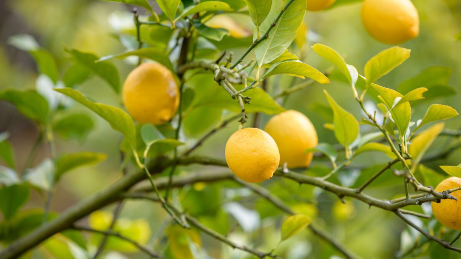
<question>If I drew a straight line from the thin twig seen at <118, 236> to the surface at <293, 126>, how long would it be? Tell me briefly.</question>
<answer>Straight line: 0.262 meters.</answer>
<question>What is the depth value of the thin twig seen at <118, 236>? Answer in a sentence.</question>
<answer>Its depth is about 0.743 meters.</answer>
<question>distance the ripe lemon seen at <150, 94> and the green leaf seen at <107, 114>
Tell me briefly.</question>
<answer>Roughly 0.060 meters.</answer>
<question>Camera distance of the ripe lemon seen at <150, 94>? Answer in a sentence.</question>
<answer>I'd estimate 0.654 meters.</answer>
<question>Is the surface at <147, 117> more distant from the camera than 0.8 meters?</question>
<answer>no</answer>
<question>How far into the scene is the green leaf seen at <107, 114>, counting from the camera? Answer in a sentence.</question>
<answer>The green leaf seen at <107, 114> sits about 0.616 meters away.</answer>
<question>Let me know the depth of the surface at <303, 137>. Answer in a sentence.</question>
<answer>I'd say 0.720 meters.</answer>
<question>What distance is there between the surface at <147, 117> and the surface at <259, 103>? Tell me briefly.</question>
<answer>Somewhere around 0.130 meters.</answer>
